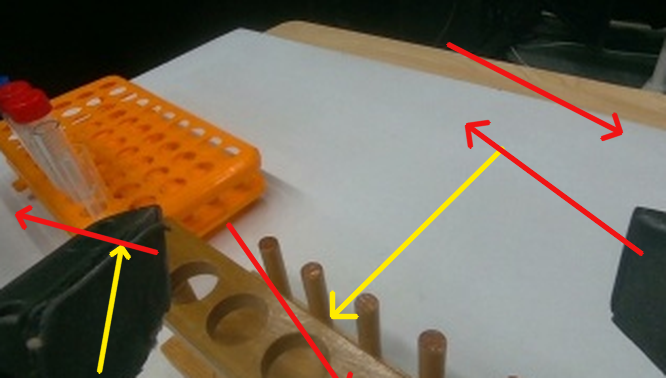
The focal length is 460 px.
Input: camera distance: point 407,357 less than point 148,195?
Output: Yes
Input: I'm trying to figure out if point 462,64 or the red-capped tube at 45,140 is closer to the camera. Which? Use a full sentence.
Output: Between point 462,64 and the red-capped tube at 45,140, the lens is nearest to the red-capped tube at 45,140.
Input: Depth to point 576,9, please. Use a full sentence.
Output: In camera coordinates, point 576,9 has a depth of 1680 mm.
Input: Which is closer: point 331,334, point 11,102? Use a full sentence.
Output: Comparing point 331,334 and point 11,102, the smaller distance from the camera belongs to point 331,334.
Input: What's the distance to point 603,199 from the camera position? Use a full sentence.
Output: The z-distance from the camera to point 603,199 is 306 mm.
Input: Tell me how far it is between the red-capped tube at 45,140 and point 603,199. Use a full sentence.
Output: The distance from the red-capped tube at 45,140 to point 603,199 is 350 mm.
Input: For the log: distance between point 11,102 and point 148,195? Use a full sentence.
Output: distance from point 11,102 to point 148,195 is roughly 89 mm
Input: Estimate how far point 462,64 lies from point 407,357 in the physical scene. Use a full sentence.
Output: Point 407,357 and point 462,64 sit about 385 mm from each other.
